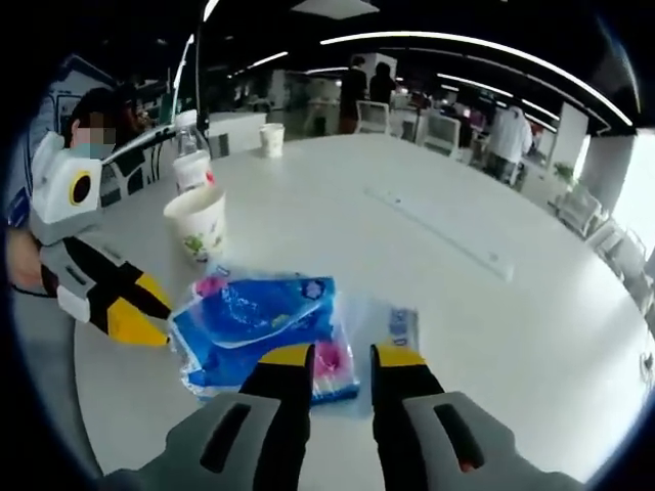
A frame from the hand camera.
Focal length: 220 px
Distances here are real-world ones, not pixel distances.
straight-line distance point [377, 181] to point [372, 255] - 24.5 cm
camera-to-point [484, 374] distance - 14.8 cm
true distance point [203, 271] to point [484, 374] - 32.9 cm
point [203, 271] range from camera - 22.5 cm
